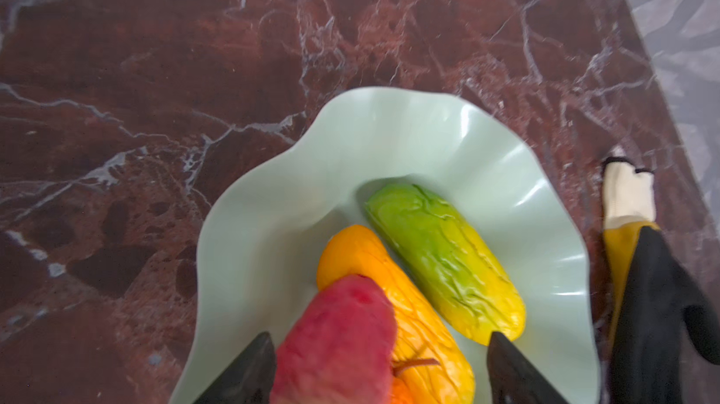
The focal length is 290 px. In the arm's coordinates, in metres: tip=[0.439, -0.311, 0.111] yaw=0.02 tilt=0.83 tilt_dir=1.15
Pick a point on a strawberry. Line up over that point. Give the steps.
Strawberry: pixel (339, 342)
Where the gripper would land: (355, 338)
Error right in the image: about -0.006 m
Error up in the image: about -0.002 m
Image right, in the arm's axes = (cos(yaw), sin(yaw)) = (cos(0.02), sin(0.02)) = (1.000, 0.020)
Image up, in the arm's axes = (-sin(yaw), cos(yaw)) = (-0.020, 1.000)
Move = error right * image right + error up * image up = -0.006 * (1.000, 0.020) + (-0.002) * (-0.020, 1.000) = (-0.006, -0.002) m
Target = tip + move = (0.439, -0.311) + (-0.006, -0.002) = (0.433, -0.313) m
Distance to move = sqrt((-0.006)^2 + (-0.002)^2) = 0.006 m
Lined up to begin with (within 0.02 m)? 0.006 < 0.02, so yes
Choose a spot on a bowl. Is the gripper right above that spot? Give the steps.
Bowl: pixel (416, 126)
Where the gripper would land: (355, 338)
Error right in the image: about 0.041 m
Error up in the image: about 0.097 m
Image right, in the arm's axes = (cos(yaw), sin(yaw)) = (cos(0.02), sin(0.02)) = (1.000, 0.020)
Image up, in the arm's axes = (-sin(yaw), cos(yaw)) = (-0.020, 1.000)
Move = error right * image right + error up * image up = 0.041 * (1.000, 0.020) + 0.097 * (-0.020, 1.000) = (0.039, 0.098) m
Target = tip + move = (0.439, -0.311) + (0.039, 0.098) = (0.478, -0.213) m
Distance to move = sqrt(0.039^2 + 0.098^2) = 0.105 m
Lined up (within 0.02 m)? 0.105 >= 0.02, so no
